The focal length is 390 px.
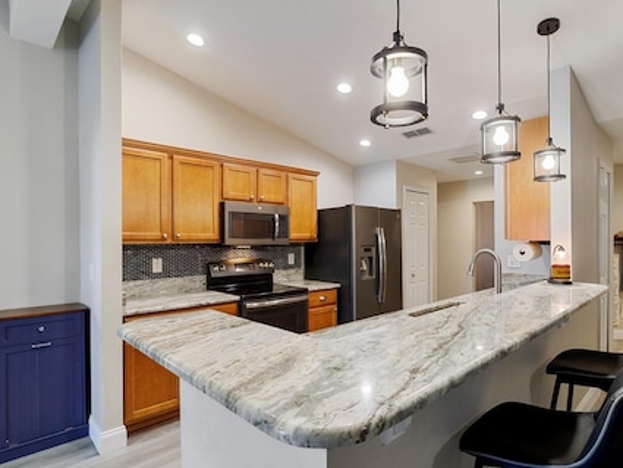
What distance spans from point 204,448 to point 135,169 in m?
2.56

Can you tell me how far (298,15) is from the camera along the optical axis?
2.81 metres

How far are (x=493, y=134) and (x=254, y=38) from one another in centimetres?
202

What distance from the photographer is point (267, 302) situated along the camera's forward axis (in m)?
3.52

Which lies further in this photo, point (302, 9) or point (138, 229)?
point (138, 229)

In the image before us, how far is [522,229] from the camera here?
11.9 ft

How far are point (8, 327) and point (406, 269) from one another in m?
4.28

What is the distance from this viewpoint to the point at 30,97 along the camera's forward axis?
2886 millimetres

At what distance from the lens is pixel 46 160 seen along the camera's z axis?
2928 mm

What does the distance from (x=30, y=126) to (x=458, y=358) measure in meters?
3.23

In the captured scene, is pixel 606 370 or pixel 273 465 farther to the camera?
pixel 606 370

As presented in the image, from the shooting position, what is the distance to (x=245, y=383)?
79 centimetres

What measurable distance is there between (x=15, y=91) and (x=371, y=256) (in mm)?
3448

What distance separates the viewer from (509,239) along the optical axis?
3719mm

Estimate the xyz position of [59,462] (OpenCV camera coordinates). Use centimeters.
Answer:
(-154, 141, 243)

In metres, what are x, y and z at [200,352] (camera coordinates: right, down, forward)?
(-0.29, 0.31, 1.03)

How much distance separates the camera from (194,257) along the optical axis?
3.88 m

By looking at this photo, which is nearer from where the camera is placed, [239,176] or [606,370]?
[606,370]

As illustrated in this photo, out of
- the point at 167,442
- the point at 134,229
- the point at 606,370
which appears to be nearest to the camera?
the point at 606,370

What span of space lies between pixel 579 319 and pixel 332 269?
8.06 feet

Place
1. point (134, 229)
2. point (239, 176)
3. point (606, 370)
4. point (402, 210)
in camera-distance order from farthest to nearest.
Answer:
point (402, 210) → point (239, 176) → point (134, 229) → point (606, 370)

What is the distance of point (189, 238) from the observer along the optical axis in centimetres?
354

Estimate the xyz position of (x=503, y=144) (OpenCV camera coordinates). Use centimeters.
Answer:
(104, -48, 209)
